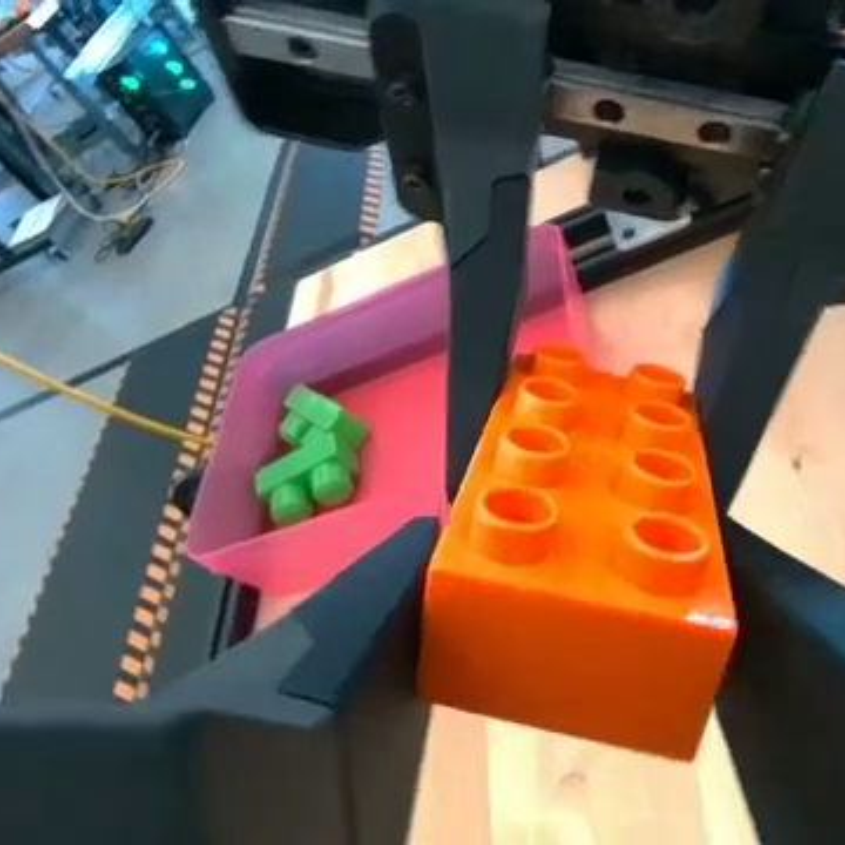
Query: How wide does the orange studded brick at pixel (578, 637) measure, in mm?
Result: About 31 mm.
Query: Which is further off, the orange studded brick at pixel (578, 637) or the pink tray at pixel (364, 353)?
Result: The pink tray.
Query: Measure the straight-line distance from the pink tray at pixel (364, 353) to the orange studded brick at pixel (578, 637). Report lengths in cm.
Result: About 49.1 cm.
